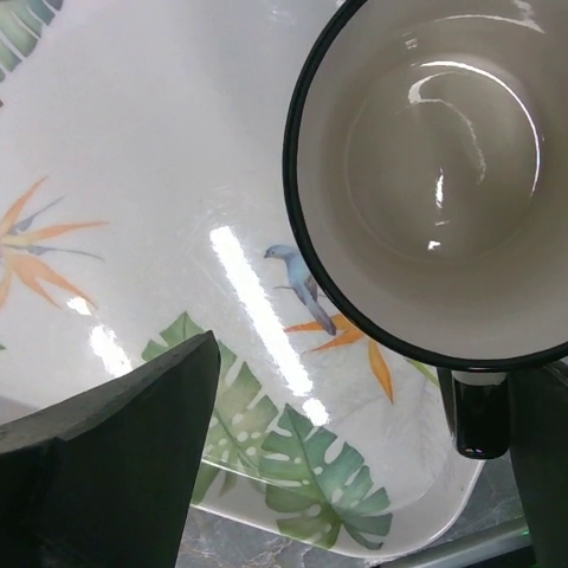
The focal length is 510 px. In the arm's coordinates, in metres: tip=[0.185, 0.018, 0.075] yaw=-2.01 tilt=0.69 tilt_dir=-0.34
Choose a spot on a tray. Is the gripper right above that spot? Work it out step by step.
Tray: pixel (77, 231)
Going straight down, the gripper lands at: (368, 294)
Gap right in the image ~ -0.124 m
Gap up in the image ~ 0.026 m
Image right, in the arm's axes = (cos(yaw), sin(yaw)) = (cos(-2.01), sin(-2.01)) = (-0.425, -0.905)
Image up, in the arm's axes = (-sin(yaw), cos(yaw)) = (0.905, -0.425)
Move = gap right * image right + gap up * image up = -0.124 * (-0.425, -0.905) + 0.026 * (0.905, -0.425) = (0.076, 0.101) m
New position = tip + move = (0.185, 0.018) + (0.076, 0.101) = (0.261, 0.119) m
Distance to move = sqrt(0.076**2 + 0.101**2) = 0.126 m
Lined up (within 0.02 m)? 0.126 >= 0.02, so no
